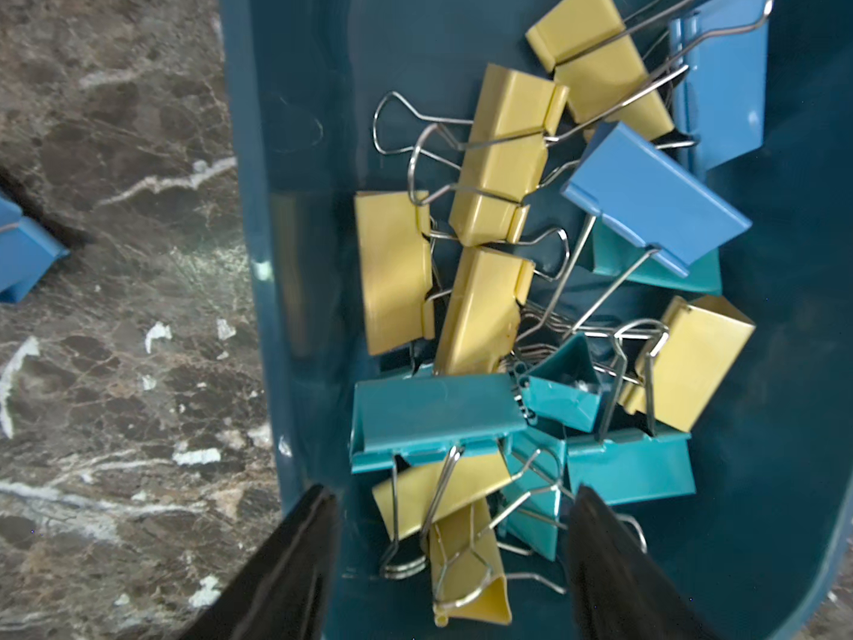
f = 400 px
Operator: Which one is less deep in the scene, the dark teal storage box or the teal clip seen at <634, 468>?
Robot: The dark teal storage box.
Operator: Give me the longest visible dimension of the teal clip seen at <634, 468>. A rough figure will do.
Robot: Approx. 0.05 m.
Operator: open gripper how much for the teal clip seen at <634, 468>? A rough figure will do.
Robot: Approx. 0.03 m.
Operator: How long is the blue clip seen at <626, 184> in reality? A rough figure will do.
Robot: Approx. 0.05 m.
